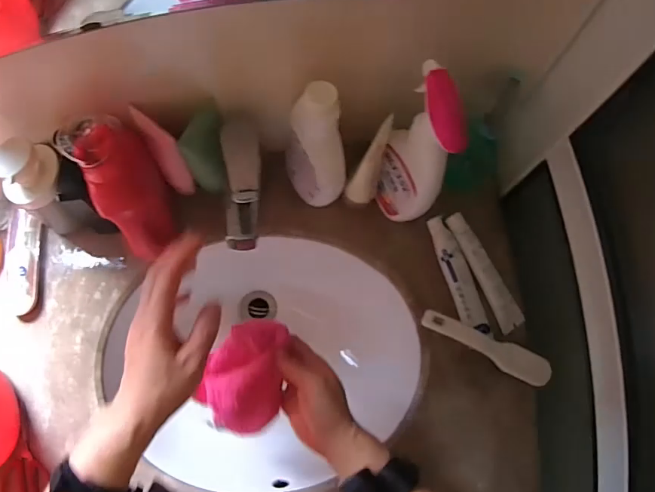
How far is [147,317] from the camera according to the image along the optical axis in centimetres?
34.4

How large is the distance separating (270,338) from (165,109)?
0.900ft

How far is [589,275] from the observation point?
0.482 meters

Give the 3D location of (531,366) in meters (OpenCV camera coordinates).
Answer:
(0.271, 0.151, 0.555)

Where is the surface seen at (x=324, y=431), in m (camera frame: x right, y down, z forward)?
(0.000, 0.181, 0.431)

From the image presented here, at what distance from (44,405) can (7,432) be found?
0.069 metres

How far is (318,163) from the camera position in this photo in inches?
20.47

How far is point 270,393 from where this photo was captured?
47.2cm

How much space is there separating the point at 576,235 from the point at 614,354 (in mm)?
147

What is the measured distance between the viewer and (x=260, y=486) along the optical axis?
1.836ft

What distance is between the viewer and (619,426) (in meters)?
0.417

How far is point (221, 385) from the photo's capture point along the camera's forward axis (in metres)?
0.470

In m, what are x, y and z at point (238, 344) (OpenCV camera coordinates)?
(-0.092, 0.102, 0.469)

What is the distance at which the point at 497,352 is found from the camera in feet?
1.811

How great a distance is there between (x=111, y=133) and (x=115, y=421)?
0.867 feet

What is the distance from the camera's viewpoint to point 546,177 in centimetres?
55.9
